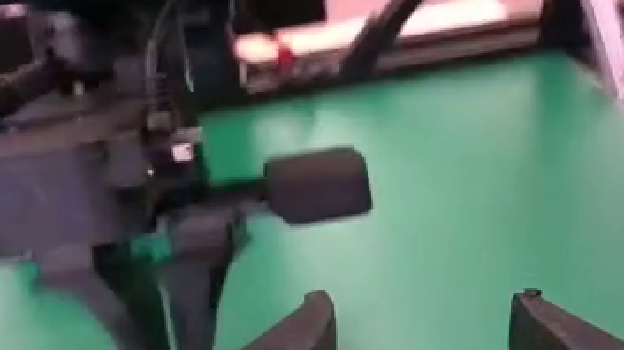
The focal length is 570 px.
Compare the depth of the surface at (361, 43) and the surface at (7, 213). Which is farther?

The surface at (361, 43).

How far off is the surface at (600, 294) from whoever took this picture (centimeters)?

About 31.3 centimeters.

Okay, how far behind the surface at (435, 274) does the surface at (518, 50) sit (centimeters)?

About 23.9 centimeters.

depth of the surface at (338, 234)
I need it in centimeters.

About 39.0 centimeters.

What's the z-distance of the surface at (106, 345) from the camera (centimeters)?

About 33.7 centimeters.

